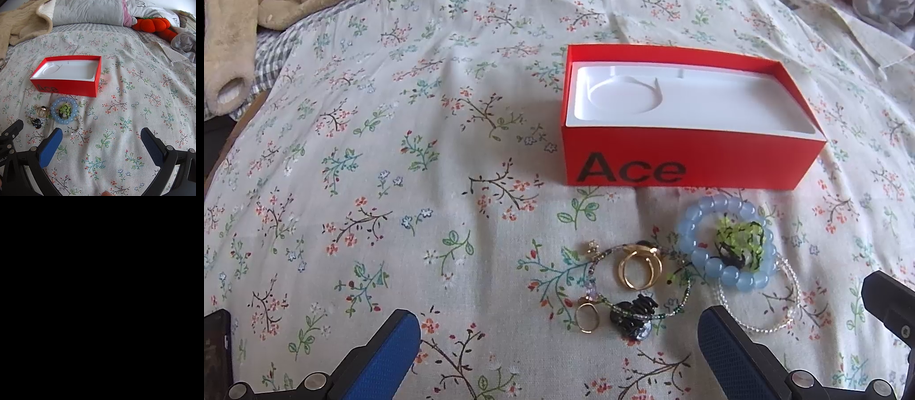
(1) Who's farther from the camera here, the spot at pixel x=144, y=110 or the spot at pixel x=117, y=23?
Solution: the spot at pixel x=117, y=23
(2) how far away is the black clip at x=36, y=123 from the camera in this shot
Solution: 17.9 centimeters
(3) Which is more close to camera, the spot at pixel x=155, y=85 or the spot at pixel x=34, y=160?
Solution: the spot at pixel x=34, y=160
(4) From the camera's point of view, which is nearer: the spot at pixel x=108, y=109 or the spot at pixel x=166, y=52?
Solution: the spot at pixel x=108, y=109
